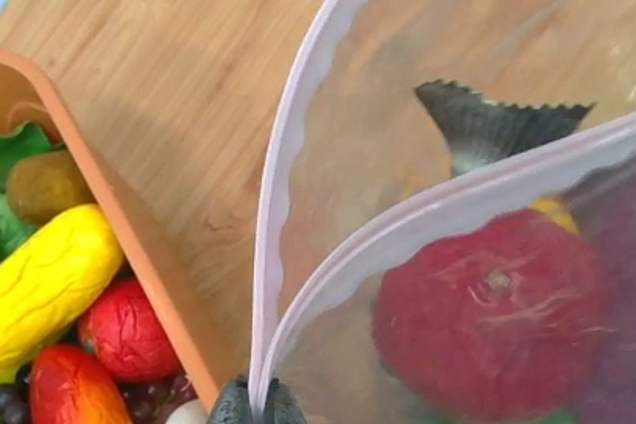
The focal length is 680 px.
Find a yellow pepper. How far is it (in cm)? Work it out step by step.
Pixel: (31, 296)
Endpoints: (8, 258), (68, 327)
Span in pixels = √((68 - 8)² + (327 - 258)²) = 91 px
Real span ≈ 4.9 cm
Distance = focal length × real span / span in pixels = 680 × 4.9 / 91 = 36.6 cm
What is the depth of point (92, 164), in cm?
33.0
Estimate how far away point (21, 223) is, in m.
0.409
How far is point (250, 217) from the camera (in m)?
0.487
